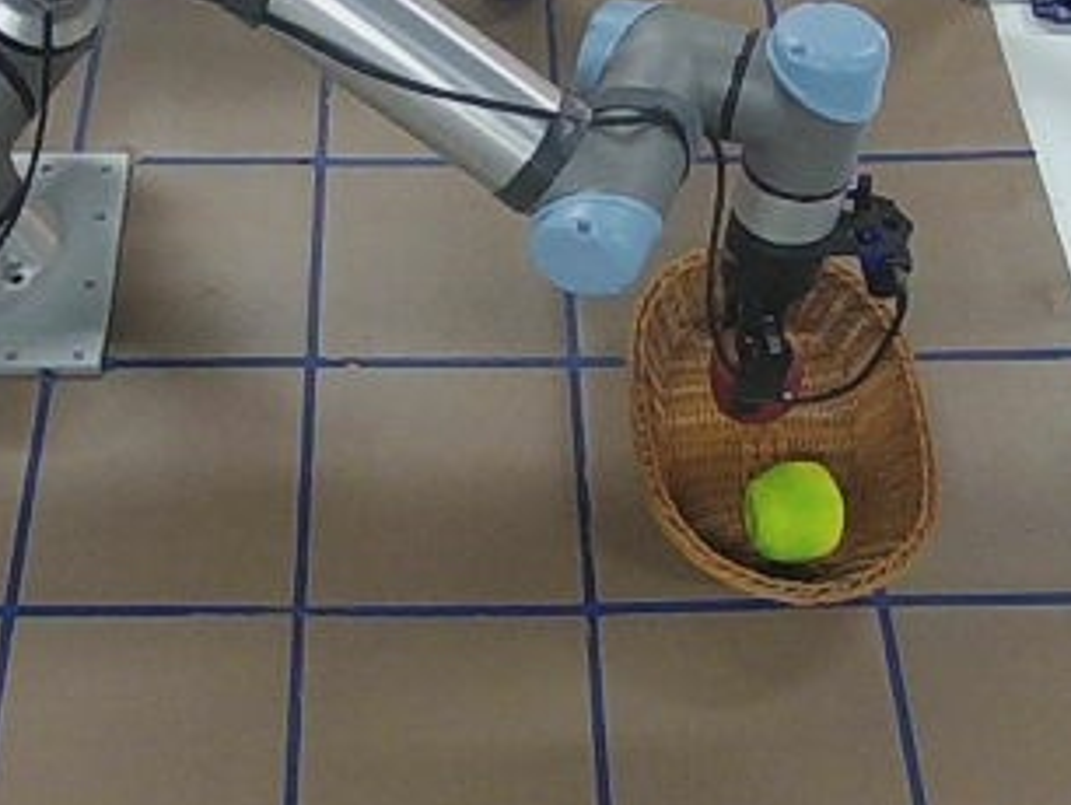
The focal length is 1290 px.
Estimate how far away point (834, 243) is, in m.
0.917
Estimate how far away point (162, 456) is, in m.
1.137
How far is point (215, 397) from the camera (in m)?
1.167
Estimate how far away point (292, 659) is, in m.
1.044
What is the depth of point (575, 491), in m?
1.117
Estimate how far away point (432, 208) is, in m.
1.271
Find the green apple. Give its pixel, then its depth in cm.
(796, 509), 100.5 cm
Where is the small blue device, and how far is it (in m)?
(1048, 1), 1.494 m
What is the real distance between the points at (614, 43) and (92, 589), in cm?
60.4
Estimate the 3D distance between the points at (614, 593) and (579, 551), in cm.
4.7
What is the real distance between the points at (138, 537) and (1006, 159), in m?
0.924
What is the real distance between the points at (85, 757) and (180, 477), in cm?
24.9
